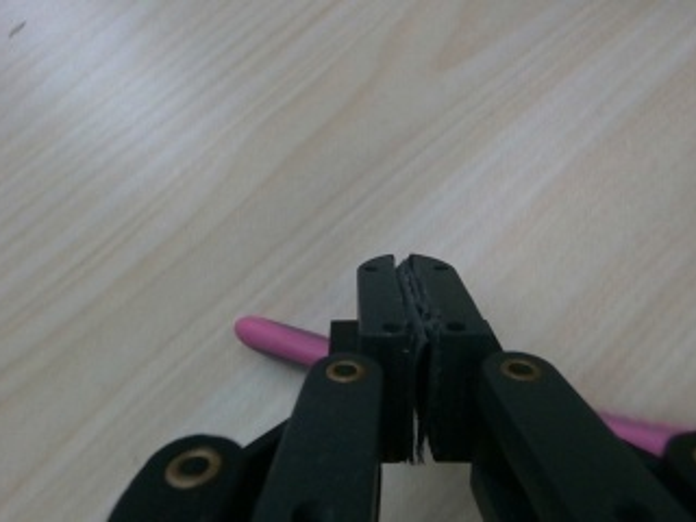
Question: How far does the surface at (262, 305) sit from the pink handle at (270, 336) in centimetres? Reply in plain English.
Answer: My estimate is 1.4 centimetres.

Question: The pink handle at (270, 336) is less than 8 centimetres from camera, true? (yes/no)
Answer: No

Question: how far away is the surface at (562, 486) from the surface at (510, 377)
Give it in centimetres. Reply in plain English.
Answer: Roughly 1.9 centimetres in a straight line.

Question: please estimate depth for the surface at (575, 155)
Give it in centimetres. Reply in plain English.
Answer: That's 13.1 centimetres.

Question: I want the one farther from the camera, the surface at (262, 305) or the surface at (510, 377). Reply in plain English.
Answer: That would be the surface at (262, 305).

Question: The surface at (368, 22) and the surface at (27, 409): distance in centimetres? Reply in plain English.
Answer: The distance is about 16.5 centimetres.

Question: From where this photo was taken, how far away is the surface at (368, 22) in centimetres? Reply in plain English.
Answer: The surface at (368, 22) sits about 16.8 centimetres away.

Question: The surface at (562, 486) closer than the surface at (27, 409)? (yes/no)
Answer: Yes

